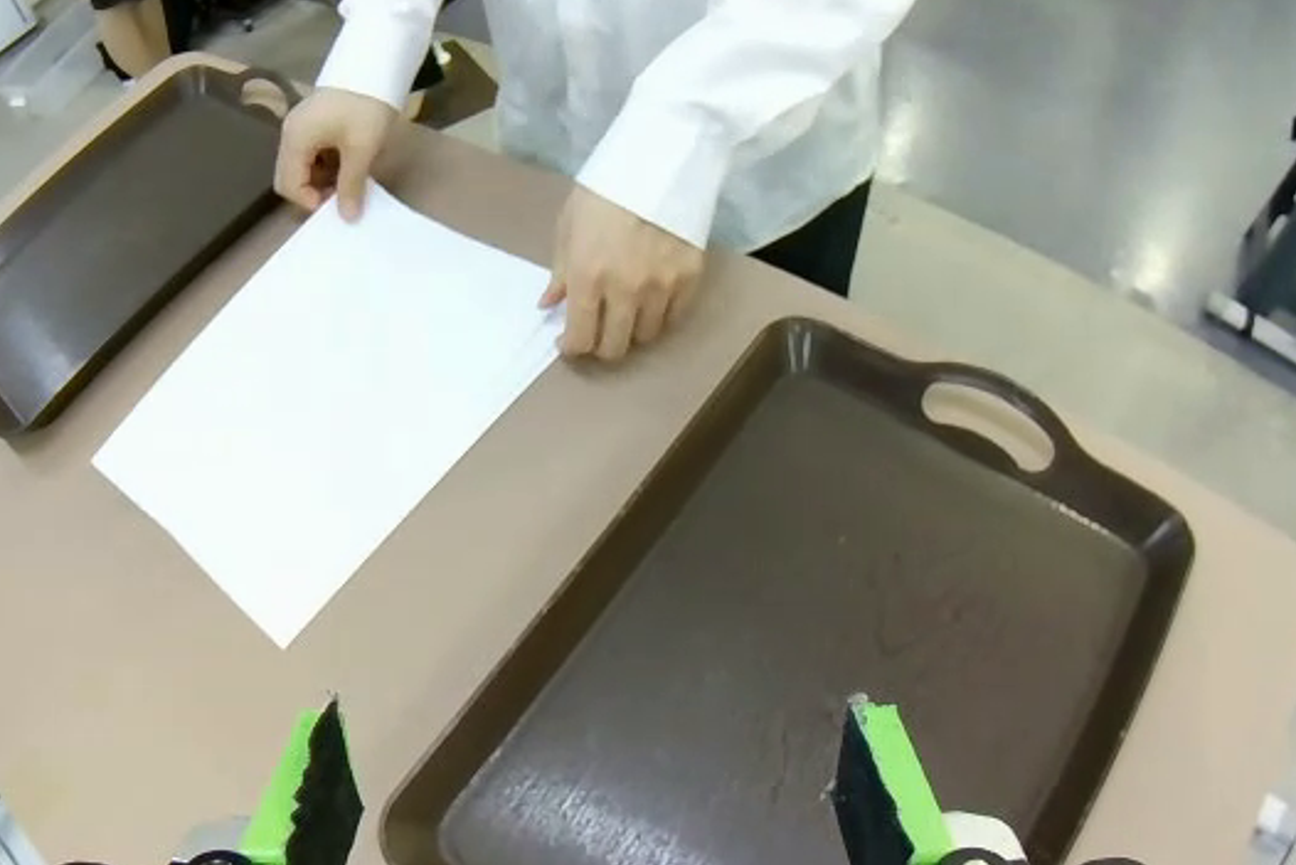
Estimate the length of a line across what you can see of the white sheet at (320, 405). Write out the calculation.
True span ≈ 31.0 cm
Edge pixels: (186, 551), (474, 241)
Span in the image = √((474 − 186)² + (551 − 241)²) = 423 px
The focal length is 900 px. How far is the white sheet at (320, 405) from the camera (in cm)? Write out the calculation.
Distance = focal length × true span ÷ span in the image = 900 × 31.0 ÷ 423 = 66.0 cm
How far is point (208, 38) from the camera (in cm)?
245.9
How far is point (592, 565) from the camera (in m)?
0.478
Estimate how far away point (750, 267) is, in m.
0.578
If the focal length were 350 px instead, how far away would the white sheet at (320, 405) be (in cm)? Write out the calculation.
Distance = focal length × true span ÷ span in the image = 350 × 31.0 ÷ 423 = 25.7 cm
